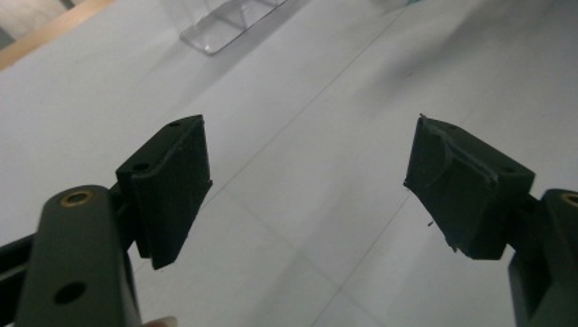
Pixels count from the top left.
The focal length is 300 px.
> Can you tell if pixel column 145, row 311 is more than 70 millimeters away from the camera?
Yes
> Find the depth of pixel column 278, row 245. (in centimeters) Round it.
I'd estimate 16 centimeters.
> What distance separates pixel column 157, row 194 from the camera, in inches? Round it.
3 inches, roughly.
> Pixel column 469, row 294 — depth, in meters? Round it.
Its depth is about 0.14 meters.
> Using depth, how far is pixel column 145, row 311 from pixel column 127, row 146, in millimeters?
They're about 120 millimeters apart.
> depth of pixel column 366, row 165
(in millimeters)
Depth: 180 millimeters.
